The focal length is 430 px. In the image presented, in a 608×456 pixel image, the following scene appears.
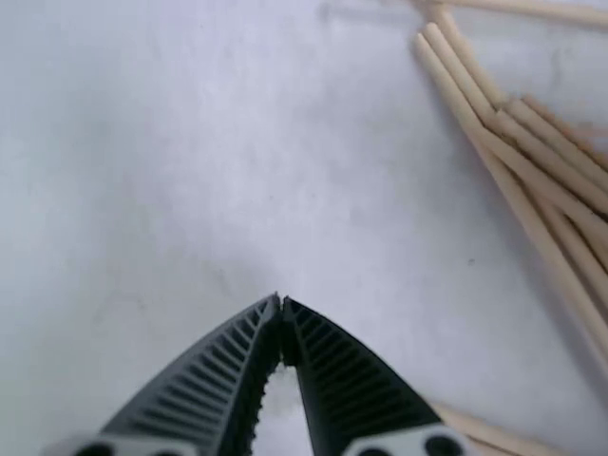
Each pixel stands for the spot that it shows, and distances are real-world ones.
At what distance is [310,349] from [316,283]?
0.052m

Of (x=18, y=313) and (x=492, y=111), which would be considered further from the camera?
(x=18, y=313)

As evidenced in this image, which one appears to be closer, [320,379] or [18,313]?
[320,379]

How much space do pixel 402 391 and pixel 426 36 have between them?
12.5 centimetres

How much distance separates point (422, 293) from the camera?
151mm

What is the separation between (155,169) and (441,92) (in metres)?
0.114

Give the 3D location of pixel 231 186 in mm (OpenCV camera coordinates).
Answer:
(-28, -17, 165)

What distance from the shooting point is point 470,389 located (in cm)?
14.7

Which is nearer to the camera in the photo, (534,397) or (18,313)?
(534,397)

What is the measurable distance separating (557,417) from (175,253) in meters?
0.146

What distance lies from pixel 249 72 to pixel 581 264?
0.138m

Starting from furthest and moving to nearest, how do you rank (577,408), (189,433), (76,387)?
(76,387)
(577,408)
(189,433)

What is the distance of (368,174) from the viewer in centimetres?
15.7

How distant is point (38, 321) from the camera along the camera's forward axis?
0.588 feet

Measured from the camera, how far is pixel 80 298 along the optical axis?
0.175 m

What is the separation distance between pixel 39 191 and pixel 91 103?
44 mm

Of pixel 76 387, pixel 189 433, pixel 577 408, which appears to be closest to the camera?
pixel 189 433

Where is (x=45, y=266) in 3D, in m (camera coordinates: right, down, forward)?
(-0.109, 0.016, 0.182)

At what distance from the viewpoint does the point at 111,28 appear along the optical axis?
18.6cm

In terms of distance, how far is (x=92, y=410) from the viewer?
0.170 meters

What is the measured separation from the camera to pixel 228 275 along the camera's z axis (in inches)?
6.39

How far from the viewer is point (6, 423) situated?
17.8 centimetres

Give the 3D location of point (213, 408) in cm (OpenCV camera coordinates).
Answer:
(-1.8, 3.6, 8.6)
